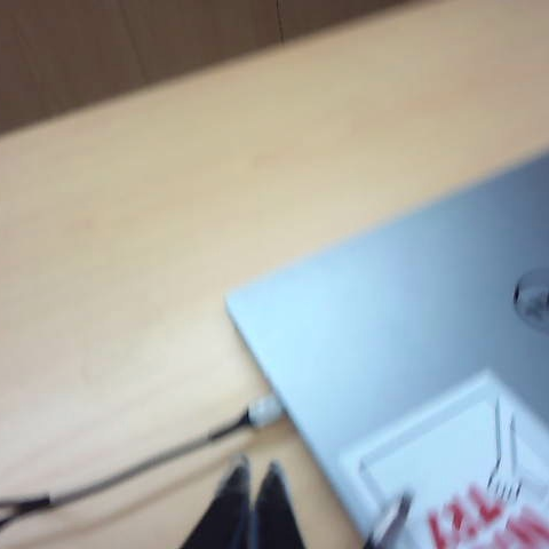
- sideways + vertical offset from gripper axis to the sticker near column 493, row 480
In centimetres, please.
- It's 9.3 cm to the right and 11.3 cm down.
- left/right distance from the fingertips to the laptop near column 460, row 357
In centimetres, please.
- Estimate: 9.2 cm to the right.
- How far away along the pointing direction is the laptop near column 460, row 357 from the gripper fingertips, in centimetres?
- I'd say 15.9 cm.
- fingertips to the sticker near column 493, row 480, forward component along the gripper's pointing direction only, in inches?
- Estimated 3.7 in.
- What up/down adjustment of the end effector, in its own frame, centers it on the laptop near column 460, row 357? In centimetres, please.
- The up/down move of the end effector in its own frame that lines it up with the laptop near column 460, row 357 is 9.4 cm down.
